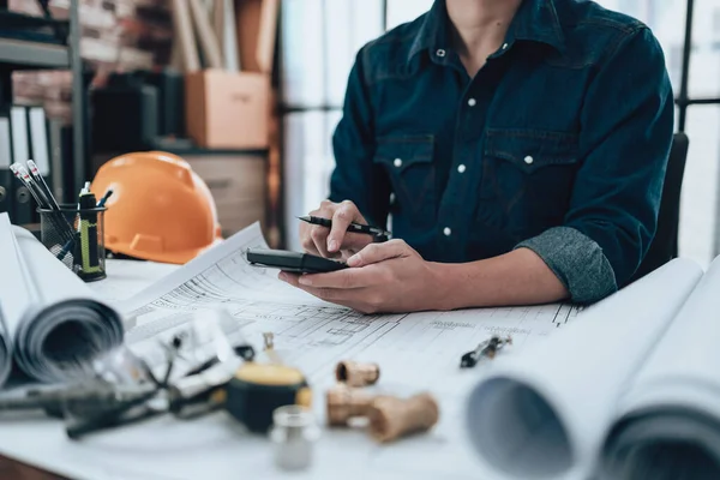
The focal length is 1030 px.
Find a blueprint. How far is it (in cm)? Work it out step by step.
Position in the image: (322, 322)
Edges: (127, 300), (567, 322)
Span in pixels = √((567 − 127)² + (322 − 300)²) = 441 px
Real span ≈ 54.1 cm
Distance = focal length × real span / span in pixels = 1030 × 54.1 / 441 = 126.4 cm
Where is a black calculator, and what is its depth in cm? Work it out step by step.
Position in the image: (293, 261)
Edges: (247, 256), (346, 268)
Span in pixels = √((346 − 247)² + (268 − 256)²) = 100 px
Real span ≈ 12.0 cm
Distance = focal length × real span / span in pixels = 1030 × 12.0 / 100 = 123.6 cm
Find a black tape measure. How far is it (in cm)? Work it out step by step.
Position in the image: (264, 394)
Edges: (225, 406), (306, 381)
Span in pixels = √((306 − 225)² + (406 − 381)²) = 85 px
Real span ≈ 7.9 cm
Distance = focal length × real span / span in pixels = 1030 × 7.9 / 85 = 95.7 cm
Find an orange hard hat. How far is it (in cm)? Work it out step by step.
Position in the image: (156, 208)
Edges: (100, 169), (211, 245)
Span in pixels = √((211 − 100)² + (245 − 169)²) = 135 px
Real span ≈ 22.4 cm
Distance = focal length × real span / span in pixels = 1030 × 22.4 / 135 = 170.9 cm
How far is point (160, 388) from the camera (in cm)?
100.2
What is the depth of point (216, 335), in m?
1.085
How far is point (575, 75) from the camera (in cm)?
159.8
